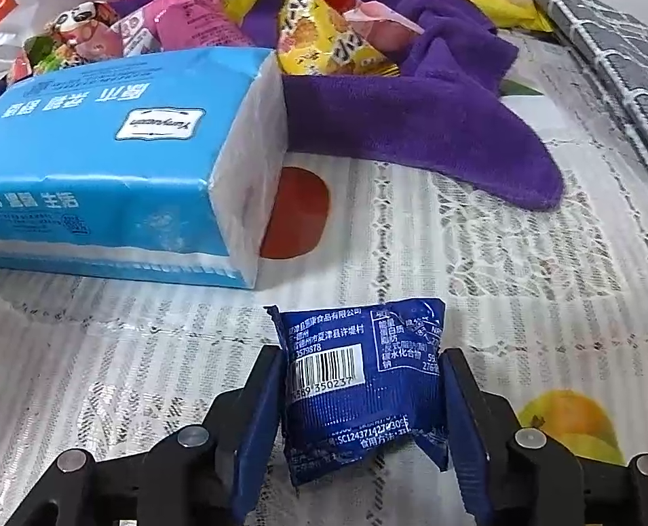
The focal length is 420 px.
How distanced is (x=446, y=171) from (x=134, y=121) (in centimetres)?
13.1

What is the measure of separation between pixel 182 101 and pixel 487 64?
17.3 cm

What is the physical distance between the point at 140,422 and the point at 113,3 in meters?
0.405

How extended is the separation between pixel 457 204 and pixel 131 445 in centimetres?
15.5

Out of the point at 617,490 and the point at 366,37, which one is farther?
the point at 366,37

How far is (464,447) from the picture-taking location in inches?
3.17

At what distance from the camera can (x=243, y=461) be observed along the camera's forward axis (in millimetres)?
75

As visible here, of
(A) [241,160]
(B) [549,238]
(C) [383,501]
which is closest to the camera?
(C) [383,501]

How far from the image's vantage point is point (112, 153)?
111mm

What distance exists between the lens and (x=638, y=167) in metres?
0.181

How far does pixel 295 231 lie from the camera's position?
0.165m

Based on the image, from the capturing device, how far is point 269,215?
0.544ft

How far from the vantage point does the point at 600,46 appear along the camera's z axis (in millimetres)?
204

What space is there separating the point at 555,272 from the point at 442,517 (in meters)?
0.101

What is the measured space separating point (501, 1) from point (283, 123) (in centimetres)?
26.8

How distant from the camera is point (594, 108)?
22.2cm

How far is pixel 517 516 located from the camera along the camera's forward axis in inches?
2.36

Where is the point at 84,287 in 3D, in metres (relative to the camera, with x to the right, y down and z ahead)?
(-0.099, 0.011, 0.153)

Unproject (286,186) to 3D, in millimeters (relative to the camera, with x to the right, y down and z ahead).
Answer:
(-17, -33, 182)

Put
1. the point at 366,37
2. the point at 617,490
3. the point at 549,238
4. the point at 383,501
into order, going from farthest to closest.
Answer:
1. the point at 366,37
2. the point at 549,238
3. the point at 383,501
4. the point at 617,490

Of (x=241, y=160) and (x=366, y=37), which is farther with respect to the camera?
(x=366, y=37)

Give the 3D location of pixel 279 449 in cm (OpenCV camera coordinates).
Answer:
(-1.4, 5.3, 11.2)

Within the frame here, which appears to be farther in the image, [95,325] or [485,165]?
[485,165]
